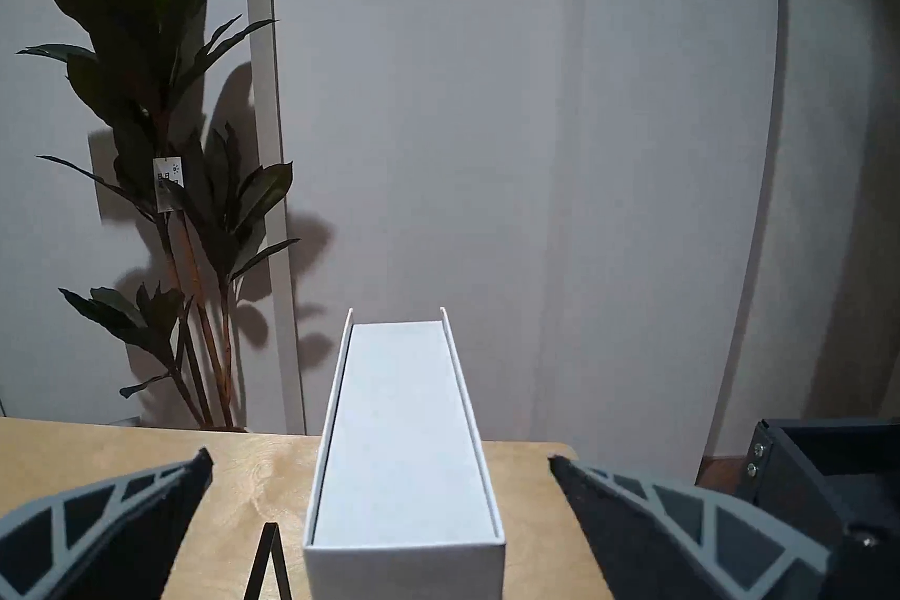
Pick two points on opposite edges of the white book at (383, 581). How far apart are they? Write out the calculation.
Physical size: about 4.5 cm
Endpoints: (308, 581), (503, 581)
Apparent size = 503 - 308 = 195 px
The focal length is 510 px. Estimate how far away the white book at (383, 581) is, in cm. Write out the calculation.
Depth = focal length * physical size / apparent size = 510 * 4.5 / 195 = 11.8 cm
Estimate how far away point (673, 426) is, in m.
1.455
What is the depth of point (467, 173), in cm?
145.1
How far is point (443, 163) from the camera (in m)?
1.447
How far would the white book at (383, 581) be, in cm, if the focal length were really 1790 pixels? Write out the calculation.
Depth = focal length * physical size / apparent size = 1790 * 4.5 / 195 = 41.3 cm
